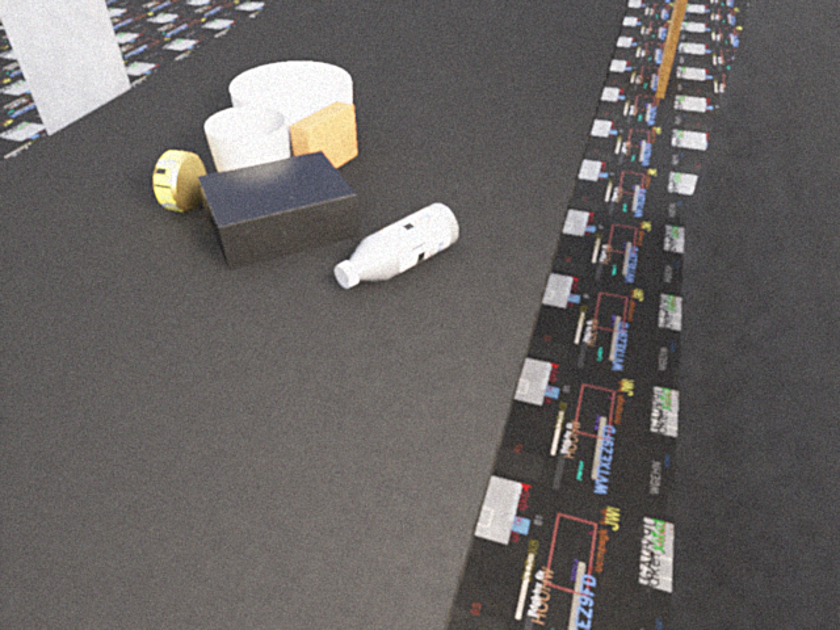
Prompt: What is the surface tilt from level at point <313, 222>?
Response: About 90°

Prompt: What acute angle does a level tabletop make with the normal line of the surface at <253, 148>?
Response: About 3°

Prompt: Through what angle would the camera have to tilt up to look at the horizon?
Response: About 41°

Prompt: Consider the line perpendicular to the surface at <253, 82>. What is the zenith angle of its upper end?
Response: About 89°

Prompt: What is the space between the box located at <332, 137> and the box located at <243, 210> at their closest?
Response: About 31 millimetres

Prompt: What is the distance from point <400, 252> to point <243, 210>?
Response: About 214 millimetres

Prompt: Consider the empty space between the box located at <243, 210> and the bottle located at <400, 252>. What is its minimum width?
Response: About 60 millimetres

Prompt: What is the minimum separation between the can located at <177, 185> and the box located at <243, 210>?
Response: About 26 millimetres

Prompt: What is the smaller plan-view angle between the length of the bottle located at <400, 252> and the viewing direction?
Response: About 47°

